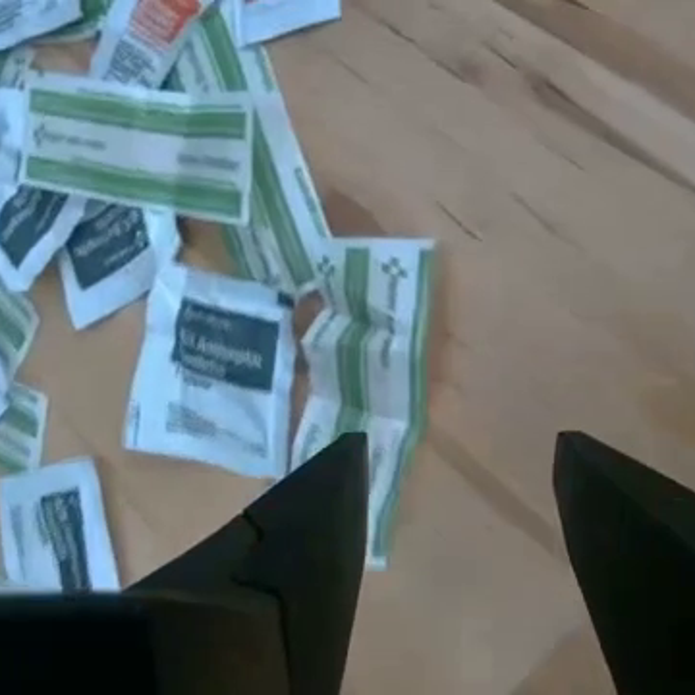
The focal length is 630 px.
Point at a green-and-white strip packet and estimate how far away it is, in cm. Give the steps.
Pixel: (132, 145)
Edge pixels: (132, 204), (145, 89)
Size in pixels = sqrt((145 - 132)**2 + (204 - 89)**2) = 116 px
Physical size ~ 3.4 cm
Distance from the camera = focal length * physical size / size in pixels = 630 * 3.4 / 116 = 18.5 cm
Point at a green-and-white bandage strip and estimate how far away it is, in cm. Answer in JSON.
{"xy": [273, 244], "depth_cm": 16.9}
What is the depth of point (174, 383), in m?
0.18
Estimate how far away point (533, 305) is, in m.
0.14
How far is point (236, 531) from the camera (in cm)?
6.9
